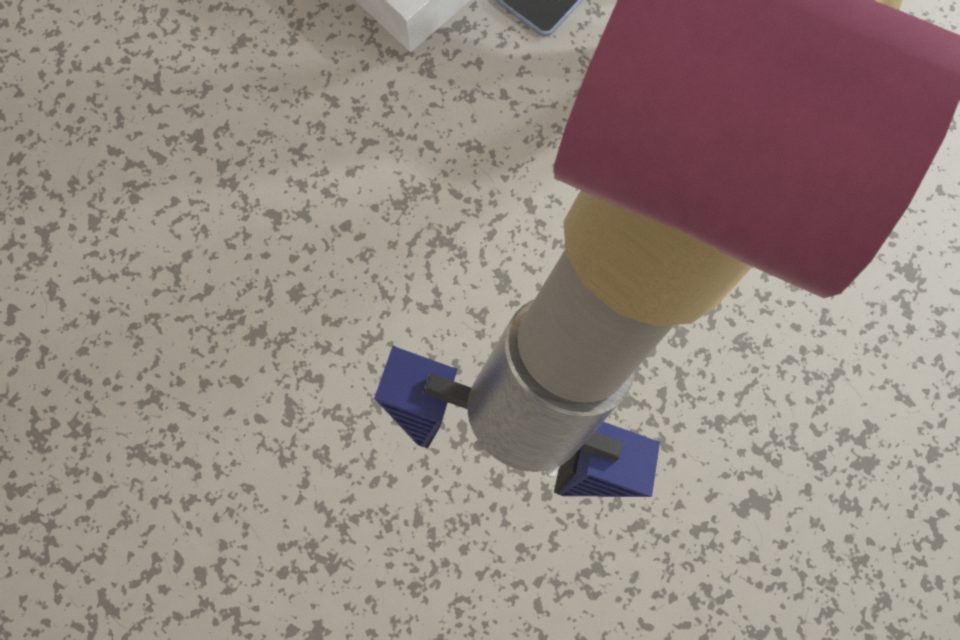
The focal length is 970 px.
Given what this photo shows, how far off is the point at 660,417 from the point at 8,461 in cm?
57.5

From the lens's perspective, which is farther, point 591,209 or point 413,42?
point 413,42

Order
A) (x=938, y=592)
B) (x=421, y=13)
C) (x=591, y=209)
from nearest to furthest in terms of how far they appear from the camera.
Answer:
(x=591, y=209), (x=938, y=592), (x=421, y=13)

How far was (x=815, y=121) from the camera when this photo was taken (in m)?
0.234

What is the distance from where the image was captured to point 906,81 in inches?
9.19

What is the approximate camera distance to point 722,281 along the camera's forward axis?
29.7cm

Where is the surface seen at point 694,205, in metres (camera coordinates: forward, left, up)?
(0.256, -0.056, 0.030)

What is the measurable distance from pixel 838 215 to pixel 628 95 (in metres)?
0.060

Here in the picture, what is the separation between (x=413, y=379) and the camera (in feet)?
1.442

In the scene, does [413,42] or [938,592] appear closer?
[938,592]

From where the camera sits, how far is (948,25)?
958 mm

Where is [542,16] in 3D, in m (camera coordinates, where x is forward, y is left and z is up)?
(0.949, -0.061, 0.296)

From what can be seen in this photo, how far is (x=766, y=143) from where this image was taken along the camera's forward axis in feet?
0.778

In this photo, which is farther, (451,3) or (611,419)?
(451,3)

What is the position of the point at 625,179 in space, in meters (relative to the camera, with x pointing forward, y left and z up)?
(0.259, -0.039, 0.038)

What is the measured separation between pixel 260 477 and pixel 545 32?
499 mm

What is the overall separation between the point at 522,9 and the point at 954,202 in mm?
450

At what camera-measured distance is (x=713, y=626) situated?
82.1 centimetres

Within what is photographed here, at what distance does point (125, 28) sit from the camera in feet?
3.129

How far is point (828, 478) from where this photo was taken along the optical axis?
2.792 ft

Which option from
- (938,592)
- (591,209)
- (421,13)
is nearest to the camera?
(591,209)

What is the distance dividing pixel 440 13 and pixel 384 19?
0.178 ft

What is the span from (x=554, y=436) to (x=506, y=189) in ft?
1.801
